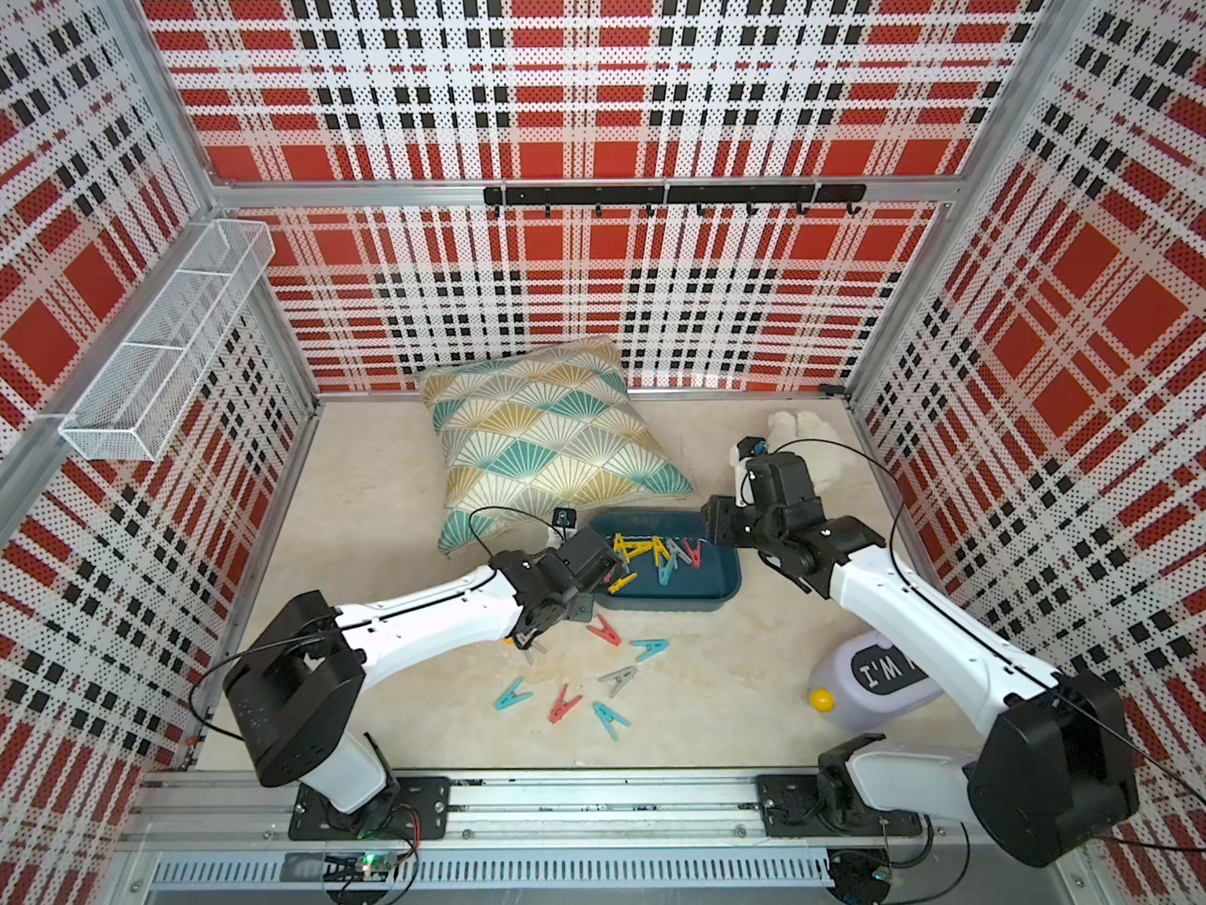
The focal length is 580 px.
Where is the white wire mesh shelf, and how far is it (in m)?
(137, 403), 0.706 m
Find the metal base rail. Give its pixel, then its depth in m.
(516, 840), 0.736 m
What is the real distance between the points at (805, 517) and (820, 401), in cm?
69.8
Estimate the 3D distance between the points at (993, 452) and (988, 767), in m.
0.621
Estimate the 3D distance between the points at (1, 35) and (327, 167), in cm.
37.6
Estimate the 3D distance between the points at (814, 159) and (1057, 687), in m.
0.788
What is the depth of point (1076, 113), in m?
0.748
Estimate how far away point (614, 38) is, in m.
0.772
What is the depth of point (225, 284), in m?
0.790
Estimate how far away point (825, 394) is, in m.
1.275
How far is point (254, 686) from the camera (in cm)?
46.0
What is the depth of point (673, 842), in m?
0.733
